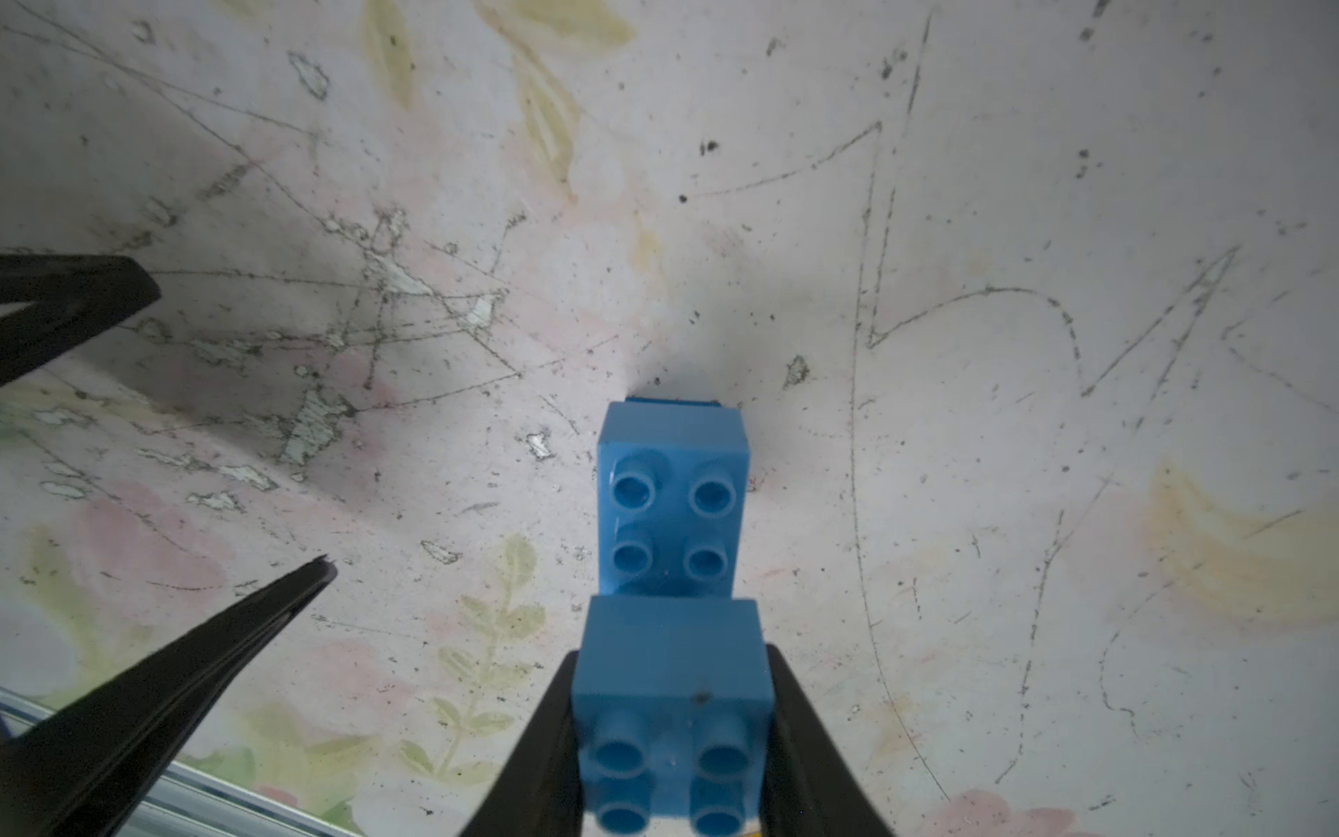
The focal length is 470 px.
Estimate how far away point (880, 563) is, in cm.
17.8
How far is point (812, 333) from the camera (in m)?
0.144
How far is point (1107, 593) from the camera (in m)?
0.182
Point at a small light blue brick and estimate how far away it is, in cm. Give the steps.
Position in the image: (671, 681)
Edges: (573, 713), (771, 718)
Span in pixels = sqrt((771 - 573)**2 + (718 - 713)**2) = 198 px
True span ~ 3.1 cm
Distance = focal length * true span / span in pixels = 470 * 3.1 / 198 = 7.4 cm
